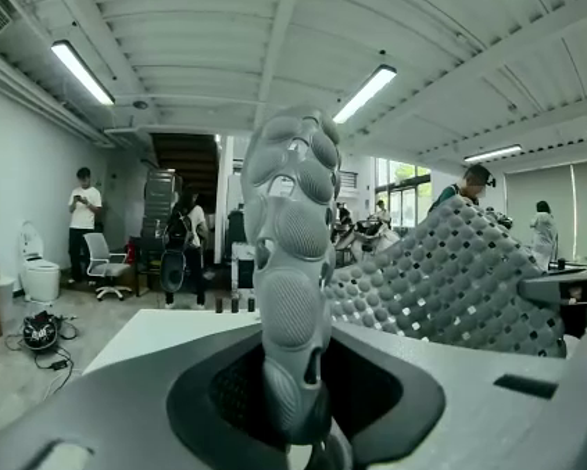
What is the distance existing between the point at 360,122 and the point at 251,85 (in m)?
1.85

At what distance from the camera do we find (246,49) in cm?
162.2

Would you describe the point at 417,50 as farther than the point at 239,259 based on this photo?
No

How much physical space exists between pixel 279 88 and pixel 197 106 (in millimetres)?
1344

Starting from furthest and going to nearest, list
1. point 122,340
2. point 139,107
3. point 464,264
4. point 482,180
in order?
point 139,107 > point 482,180 > point 122,340 > point 464,264

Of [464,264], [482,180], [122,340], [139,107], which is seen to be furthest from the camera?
[139,107]

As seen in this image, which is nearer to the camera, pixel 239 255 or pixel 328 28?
pixel 328 28

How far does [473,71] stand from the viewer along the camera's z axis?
1.30 meters

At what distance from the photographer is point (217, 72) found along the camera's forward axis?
77.64 inches

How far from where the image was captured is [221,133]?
10.405 ft

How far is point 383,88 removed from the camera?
2.10m

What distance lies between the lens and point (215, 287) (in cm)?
327.4

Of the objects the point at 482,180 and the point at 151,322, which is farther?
the point at 482,180

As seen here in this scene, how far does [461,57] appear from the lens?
129.8cm

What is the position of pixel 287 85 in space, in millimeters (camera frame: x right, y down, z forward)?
(-82, -1863, 2245)

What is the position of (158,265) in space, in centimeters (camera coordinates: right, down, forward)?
(-209.1, 49.3, 295.6)

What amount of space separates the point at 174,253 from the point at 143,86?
2227mm

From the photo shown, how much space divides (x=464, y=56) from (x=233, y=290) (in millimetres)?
3909

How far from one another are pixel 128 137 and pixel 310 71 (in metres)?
3.45

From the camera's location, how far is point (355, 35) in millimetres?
1366

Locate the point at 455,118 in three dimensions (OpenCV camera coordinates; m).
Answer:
(2.516, -1.788, 2.451)

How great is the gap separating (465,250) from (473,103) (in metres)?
3.31

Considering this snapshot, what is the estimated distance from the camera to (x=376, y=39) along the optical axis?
137.4cm
